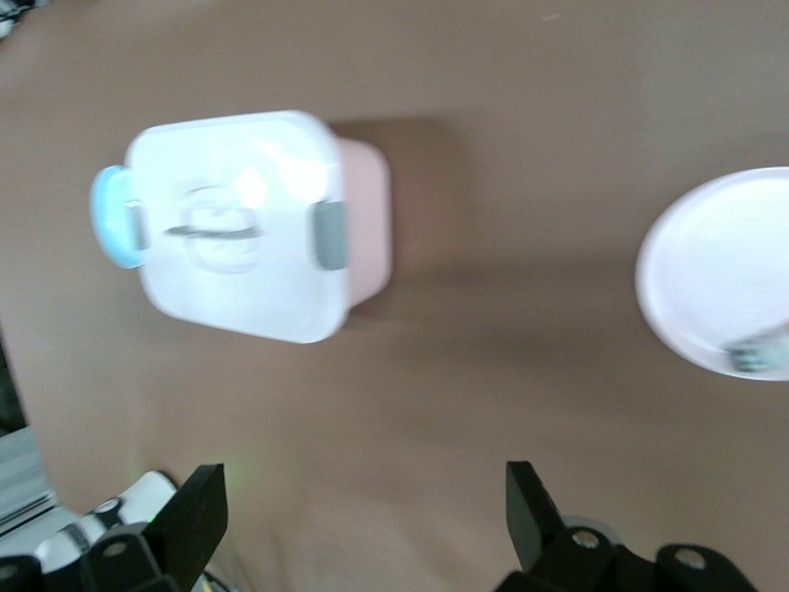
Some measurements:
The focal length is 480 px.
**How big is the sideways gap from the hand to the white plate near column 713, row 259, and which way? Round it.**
30cm to the right, approximately.

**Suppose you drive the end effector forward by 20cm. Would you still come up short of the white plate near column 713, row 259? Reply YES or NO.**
YES.

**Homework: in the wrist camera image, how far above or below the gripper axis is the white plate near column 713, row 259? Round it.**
Move 6cm up.

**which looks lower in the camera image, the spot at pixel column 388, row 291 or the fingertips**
The fingertips are lower in the camera image.

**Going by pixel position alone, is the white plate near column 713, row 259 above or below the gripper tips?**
The white plate near column 713, row 259 appears above the gripper tips in the camera image.

